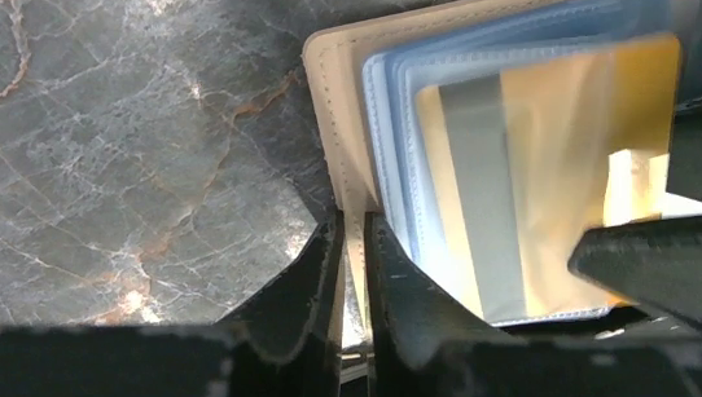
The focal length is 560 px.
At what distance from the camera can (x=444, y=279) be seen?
0.150 meters

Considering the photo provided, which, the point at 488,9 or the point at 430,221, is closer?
the point at 488,9

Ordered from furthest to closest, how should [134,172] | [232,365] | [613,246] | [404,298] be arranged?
[134,172], [613,246], [404,298], [232,365]

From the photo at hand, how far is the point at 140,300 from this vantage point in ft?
0.526

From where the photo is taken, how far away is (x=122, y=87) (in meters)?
0.122

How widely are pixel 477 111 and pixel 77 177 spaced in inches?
3.75

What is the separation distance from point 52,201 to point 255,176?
0.049 meters

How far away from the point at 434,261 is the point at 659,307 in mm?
53

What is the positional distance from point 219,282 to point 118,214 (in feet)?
0.112

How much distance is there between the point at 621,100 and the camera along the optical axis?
124 millimetres

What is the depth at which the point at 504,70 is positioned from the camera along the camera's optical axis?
0.121 m

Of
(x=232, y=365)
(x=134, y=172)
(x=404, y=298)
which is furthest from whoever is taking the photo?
(x=134, y=172)

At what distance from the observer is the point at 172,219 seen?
0.145 metres

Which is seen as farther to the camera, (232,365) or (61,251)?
(61,251)

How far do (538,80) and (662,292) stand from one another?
0.168 feet

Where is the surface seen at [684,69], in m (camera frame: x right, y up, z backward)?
(0.078, 0.030, -0.128)

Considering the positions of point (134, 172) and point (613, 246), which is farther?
point (134, 172)

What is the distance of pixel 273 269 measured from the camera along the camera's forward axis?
16.0 centimetres

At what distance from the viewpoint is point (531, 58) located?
0.120m

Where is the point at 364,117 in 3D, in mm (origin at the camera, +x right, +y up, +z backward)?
(3, 19, -130)

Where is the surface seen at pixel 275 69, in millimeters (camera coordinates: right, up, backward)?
(-17, 29, -124)

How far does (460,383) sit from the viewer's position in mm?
34
